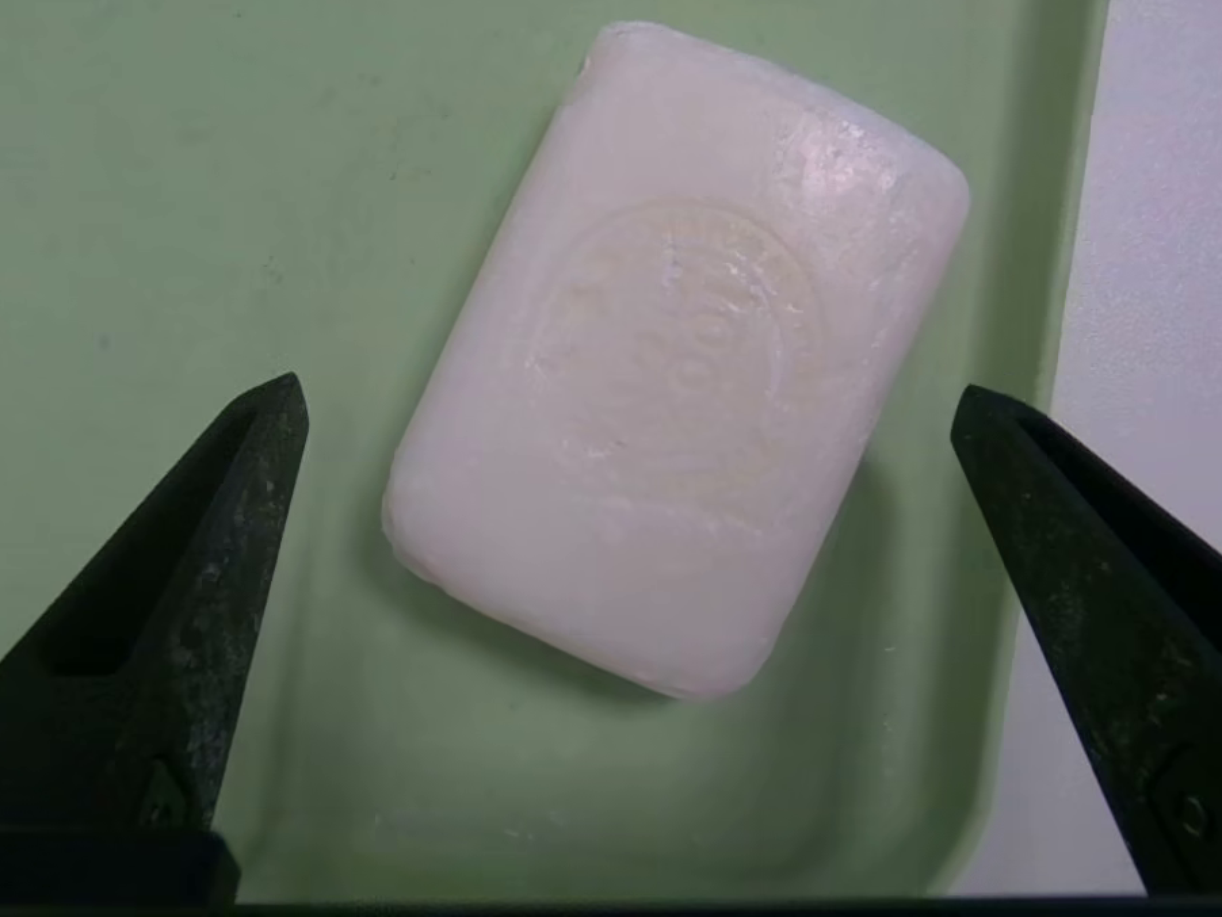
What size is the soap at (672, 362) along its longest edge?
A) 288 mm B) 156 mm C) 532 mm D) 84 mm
D

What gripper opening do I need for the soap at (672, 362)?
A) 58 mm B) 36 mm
A

